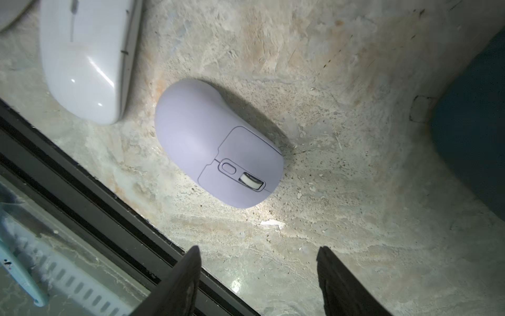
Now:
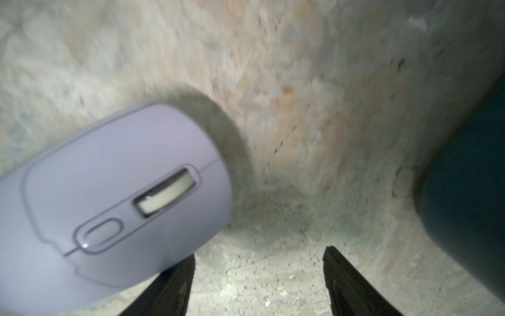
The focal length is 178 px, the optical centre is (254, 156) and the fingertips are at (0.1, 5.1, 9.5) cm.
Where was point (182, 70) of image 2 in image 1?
[276, 4]
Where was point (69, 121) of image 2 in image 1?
[208, 27]
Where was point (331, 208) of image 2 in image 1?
[359, 120]
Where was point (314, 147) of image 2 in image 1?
[352, 67]
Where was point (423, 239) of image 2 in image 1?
[435, 167]
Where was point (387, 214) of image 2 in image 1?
[404, 135]
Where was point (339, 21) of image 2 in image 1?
out of view
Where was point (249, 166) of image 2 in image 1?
[305, 74]
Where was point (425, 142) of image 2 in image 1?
[439, 77]
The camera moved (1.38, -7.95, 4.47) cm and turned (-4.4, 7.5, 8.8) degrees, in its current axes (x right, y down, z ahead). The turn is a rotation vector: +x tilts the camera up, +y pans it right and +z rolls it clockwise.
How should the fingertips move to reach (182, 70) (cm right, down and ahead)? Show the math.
Match in image 1: (276, 4)
Lens distortion: small, but non-square pixels can throw off triangulation
Estimated depth ~ 7.7 cm
Right of the camera ~ -3.2 cm
Down from the camera ~ -3.5 cm
Offset = (right, down, depth) - fingertips = (-3.2, -3.5, 7.7) - (0.1, 5.1, 9.5) = (-3.3, -8.6, -1.8) cm
Between the fingers? no
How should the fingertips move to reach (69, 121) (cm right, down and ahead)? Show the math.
Match in image 1: (208, 27)
Lens distortion: small, but non-square pixels can throw off triangulation
Estimated depth ~ 7.7 cm
Right of the camera = (x - centre x) * depth / focal length = (69 - 254) * 7.7 / 178 = -8.0 cm
Down from the camera = (y - centre y) * depth / focal length = (121 - 156) * 7.7 / 178 = -1.5 cm
Offset = (right, down, depth) - fingertips = (-8.0, -1.5, 7.7) - (0.1, 5.1, 9.5) = (-8.1, -6.6, -1.8) cm
Between the fingers? no
